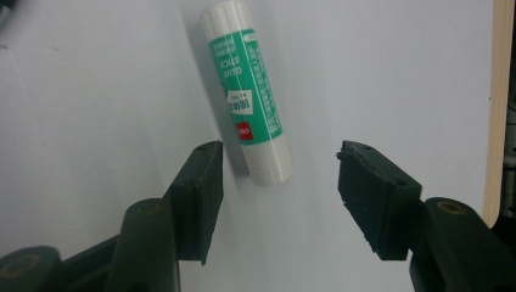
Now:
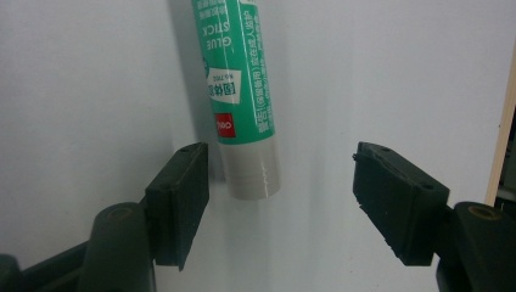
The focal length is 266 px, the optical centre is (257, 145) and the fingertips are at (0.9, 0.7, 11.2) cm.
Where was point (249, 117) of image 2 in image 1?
[262, 123]
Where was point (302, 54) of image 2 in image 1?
[296, 66]
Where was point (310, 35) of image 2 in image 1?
[301, 50]
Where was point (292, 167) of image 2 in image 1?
[301, 157]
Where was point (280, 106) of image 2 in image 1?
[284, 109]
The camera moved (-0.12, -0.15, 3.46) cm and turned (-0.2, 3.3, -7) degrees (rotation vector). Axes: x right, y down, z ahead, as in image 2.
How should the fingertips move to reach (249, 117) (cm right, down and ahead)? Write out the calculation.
Same point in image 1: (262, 123)
Lens distortion: small
With the camera's turn undone = (262, 123) rotated by (0.2, -3.3, 7) degrees = (249, 122)
Parallax in y = 122 - 117 = 5 px, too small to triangulate
Depth ≈ 10.1 cm
Right of the camera = (x - centre x) * depth / focal length = (249 - 257) * 10.1 / 266 = -0.3 cm
Down from the camera = (y - centre y) * depth / focal length = (117 - 145) * 10.1 / 266 = -1.1 cm
From the fingertips = (right, down, depth) - fingertips = (-0.3, -1.1, 10.1) - (0.9, 0.7, 11.2) = (-1.2, -1.8, -1.1) cm
Would the fingertips close on that exact spot? no
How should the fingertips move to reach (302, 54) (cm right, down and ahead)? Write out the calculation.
Same point in image 1: (296, 66)
Lens distortion: small
With the camera's turn undone = (296, 66) rotated by (0.2, -3.3, 7) degrees = (290, 70)
Parallax in y = 70 - 54 = 16 px
Pixels from centre = 70 - 145 = -75 px
Depth = (focal length * move down - pixels from centre * move ahead) / parallax = (266 * (-0.15) - (-75) * 3.46) / 16 = (-39.9 - (-259.5)) / 16 = 219.6 / 16 = 13.7 cm
Right of the camera = (x - centre x) * depth / focal length = (302 - 257) * 13.7 / 266 = 2.3 cm
Down from the camera = (y - centre y) * depth / focal length = (54 - 145) * 13.7 / 266 = -4.7 cm
From the fingertips = (right, down, depth) - fingertips = (2.3, -4.7, 13.7) - (0.9, 0.7, 11.2) = (1.4, -5.4, 2.5) cm
Would the fingertips close on that exact spot? no
